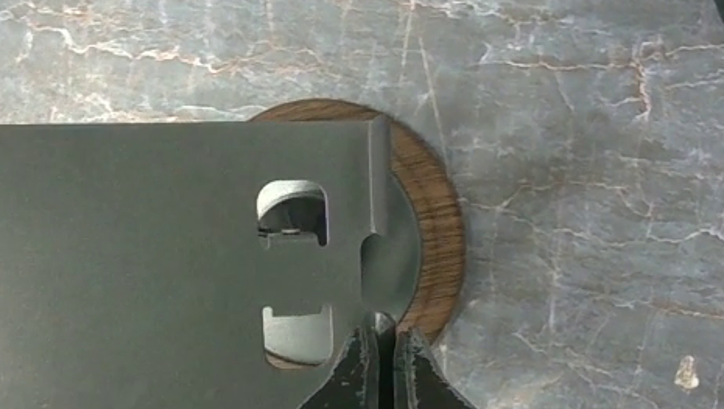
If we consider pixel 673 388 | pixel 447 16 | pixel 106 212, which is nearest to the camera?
pixel 106 212

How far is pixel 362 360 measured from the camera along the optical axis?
0.385 feet

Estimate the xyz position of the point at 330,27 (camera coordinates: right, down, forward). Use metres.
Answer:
(-0.009, -0.055, 0.218)

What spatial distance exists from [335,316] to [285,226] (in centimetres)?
2.4

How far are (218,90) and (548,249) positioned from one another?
0.12 metres

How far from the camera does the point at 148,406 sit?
0.477 ft

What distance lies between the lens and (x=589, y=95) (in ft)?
0.63

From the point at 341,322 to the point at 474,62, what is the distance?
96mm

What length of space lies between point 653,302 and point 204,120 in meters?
0.15

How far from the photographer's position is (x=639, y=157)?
0.19m

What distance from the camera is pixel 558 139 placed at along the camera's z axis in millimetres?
196

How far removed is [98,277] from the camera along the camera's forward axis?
0.473 ft

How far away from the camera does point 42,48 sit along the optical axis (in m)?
0.25

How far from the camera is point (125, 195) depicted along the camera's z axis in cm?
14.4

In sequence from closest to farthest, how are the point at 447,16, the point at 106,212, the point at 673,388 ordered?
the point at 106,212 < the point at 673,388 < the point at 447,16

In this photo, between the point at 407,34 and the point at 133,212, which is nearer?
the point at 133,212

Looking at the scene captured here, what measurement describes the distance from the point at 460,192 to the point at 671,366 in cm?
8.0

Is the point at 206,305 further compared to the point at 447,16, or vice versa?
the point at 447,16

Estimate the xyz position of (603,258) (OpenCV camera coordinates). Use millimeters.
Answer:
(70, 16, 192)

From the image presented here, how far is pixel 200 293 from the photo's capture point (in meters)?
0.15

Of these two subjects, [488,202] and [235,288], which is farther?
[488,202]

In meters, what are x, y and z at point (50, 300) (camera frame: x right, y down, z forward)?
(-0.065, 0.021, 0.144)
